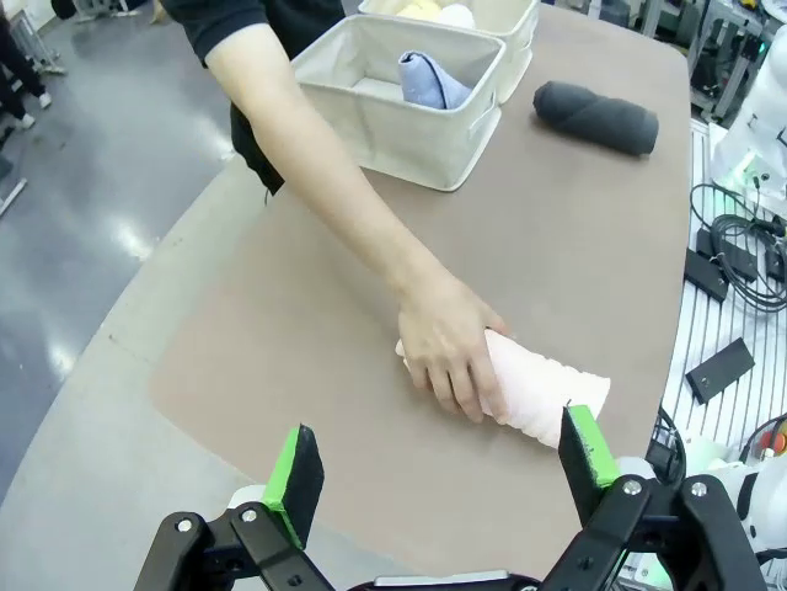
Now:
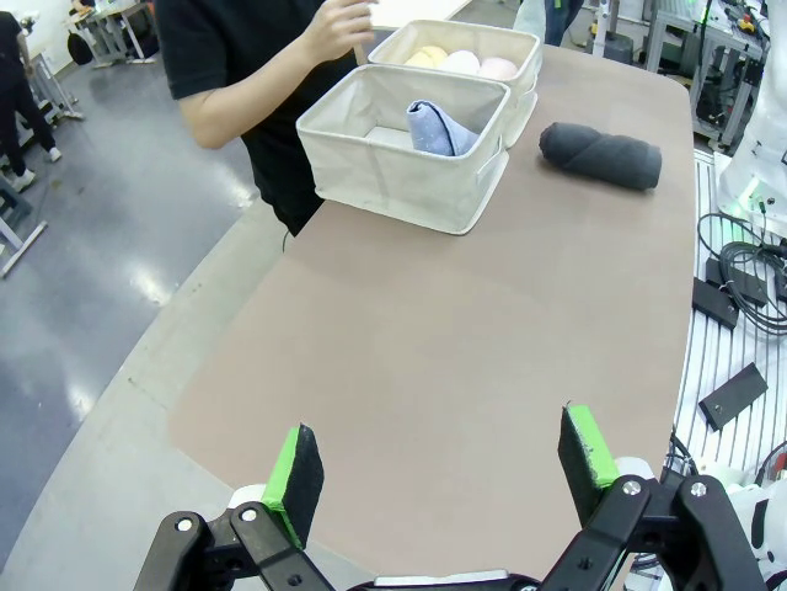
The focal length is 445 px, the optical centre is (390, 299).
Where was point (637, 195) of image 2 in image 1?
[632, 159]
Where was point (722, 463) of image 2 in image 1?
[707, 437]
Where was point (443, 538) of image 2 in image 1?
[426, 505]
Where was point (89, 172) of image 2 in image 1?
[70, 128]
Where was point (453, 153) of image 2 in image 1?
[444, 106]
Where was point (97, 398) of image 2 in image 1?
[78, 357]
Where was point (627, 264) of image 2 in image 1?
[620, 229]
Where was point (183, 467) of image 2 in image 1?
[164, 425]
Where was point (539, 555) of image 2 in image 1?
[523, 525]
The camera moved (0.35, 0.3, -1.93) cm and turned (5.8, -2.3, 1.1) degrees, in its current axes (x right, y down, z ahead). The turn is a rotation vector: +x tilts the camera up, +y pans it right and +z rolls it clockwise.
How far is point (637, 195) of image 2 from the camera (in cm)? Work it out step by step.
Match in image 1: (632, 159)
Lens distortion: too large to triangulate
Depth ≈ 66.2 cm
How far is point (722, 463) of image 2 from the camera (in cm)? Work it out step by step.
Match in image 1: (707, 437)
Lens distortion: too large to triangulate
Depth ≈ 52.7 cm
